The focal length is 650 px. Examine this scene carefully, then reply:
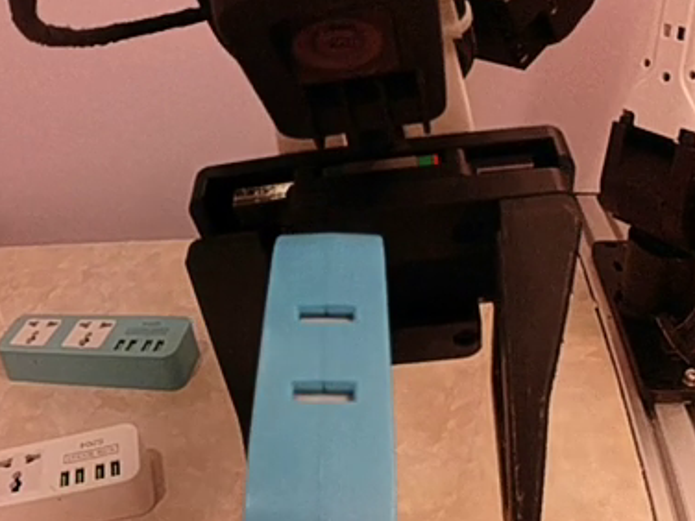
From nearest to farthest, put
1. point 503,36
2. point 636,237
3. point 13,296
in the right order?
point 503,36 → point 636,237 → point 13,296

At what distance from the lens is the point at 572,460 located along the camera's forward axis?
35.7cm

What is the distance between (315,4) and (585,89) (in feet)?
1.932

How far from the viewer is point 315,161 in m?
0.167

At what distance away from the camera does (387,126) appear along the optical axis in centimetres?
12.7

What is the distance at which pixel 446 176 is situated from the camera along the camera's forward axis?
0.155 meters

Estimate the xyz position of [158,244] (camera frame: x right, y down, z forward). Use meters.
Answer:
(-0.190, -0.017, 0.640)

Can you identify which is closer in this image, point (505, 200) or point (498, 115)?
point (505, 200)

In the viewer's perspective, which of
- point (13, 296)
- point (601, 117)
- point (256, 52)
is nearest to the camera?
point (256, 52)

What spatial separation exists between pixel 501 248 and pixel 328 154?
0.176 ft

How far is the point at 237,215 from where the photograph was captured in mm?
170

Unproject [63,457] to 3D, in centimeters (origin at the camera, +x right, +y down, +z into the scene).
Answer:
(-16.7, 11.5, 34.8)

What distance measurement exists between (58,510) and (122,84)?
1.550 ft

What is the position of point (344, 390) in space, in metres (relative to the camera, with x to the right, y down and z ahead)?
(0.000, 0.015, 0.075)

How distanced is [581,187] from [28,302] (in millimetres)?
571

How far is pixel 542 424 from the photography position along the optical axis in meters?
0.123

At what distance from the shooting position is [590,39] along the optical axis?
587 mm

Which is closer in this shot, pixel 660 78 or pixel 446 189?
pixel 446 189

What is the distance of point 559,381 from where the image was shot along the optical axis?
0.420m

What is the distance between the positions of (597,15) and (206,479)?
0.533 metres

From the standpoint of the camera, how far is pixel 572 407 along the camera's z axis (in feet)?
1.298

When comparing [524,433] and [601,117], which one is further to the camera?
[601,117]

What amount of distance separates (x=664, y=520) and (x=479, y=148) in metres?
0.265
